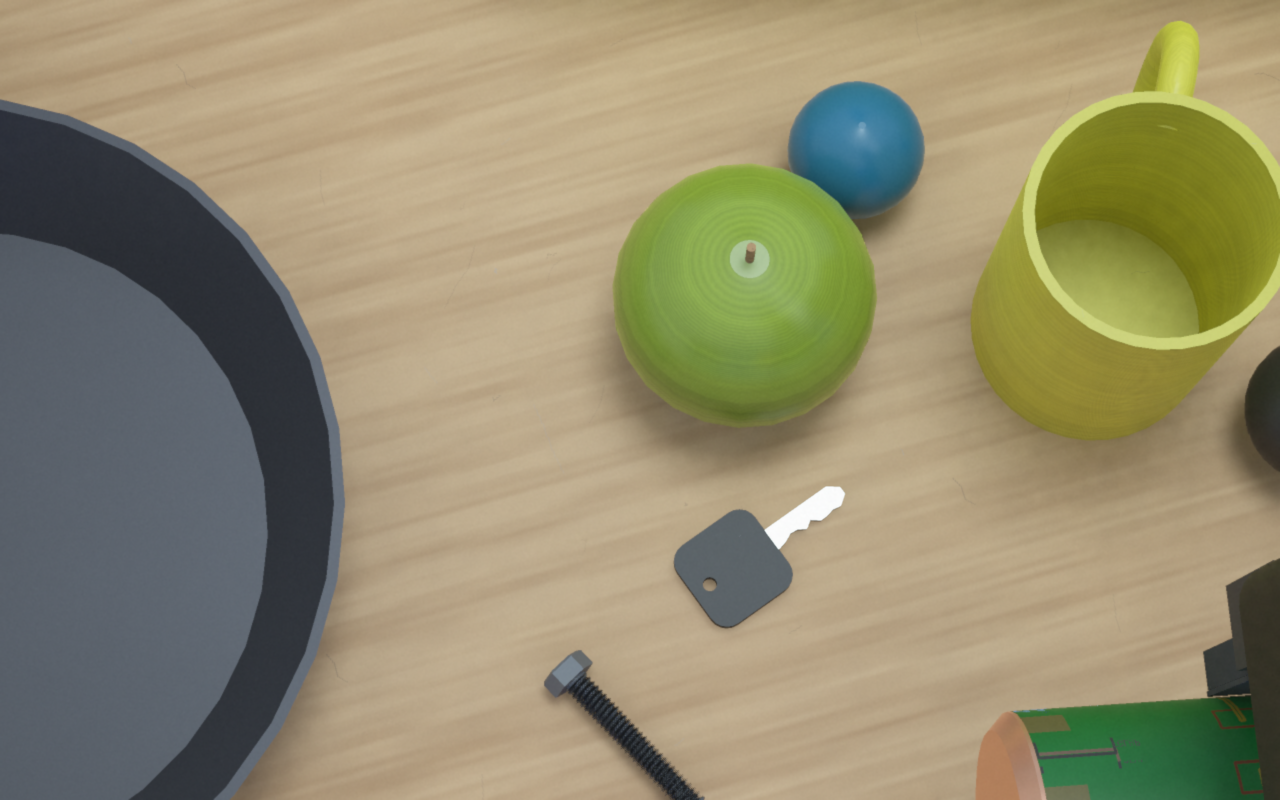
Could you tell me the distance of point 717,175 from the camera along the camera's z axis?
2.132 ft

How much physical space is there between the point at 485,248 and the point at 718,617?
0.427ft

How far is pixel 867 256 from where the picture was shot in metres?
0.653

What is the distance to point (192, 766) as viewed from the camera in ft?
2.125

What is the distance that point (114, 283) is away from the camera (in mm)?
697

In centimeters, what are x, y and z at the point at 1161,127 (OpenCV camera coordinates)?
(13.8, -7.2, 62.7)

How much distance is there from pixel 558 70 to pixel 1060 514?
0.200 metres

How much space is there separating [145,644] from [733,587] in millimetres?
167

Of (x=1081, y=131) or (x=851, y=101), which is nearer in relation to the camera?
(x=1081, y=131)

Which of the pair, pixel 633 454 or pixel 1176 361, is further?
pixel 633 454

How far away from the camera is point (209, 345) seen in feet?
2.263

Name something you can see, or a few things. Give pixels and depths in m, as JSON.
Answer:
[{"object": "key", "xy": [745, 559], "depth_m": 0.677}, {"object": "ball", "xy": [858, 147], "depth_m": 0.670}]

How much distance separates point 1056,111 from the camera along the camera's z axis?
71.5 cm

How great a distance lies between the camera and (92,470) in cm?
68.3

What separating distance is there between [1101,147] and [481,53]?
19.3 cm

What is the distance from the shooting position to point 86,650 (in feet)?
2.197

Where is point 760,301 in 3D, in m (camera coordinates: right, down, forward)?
(0.032, -0.026, 0.630)
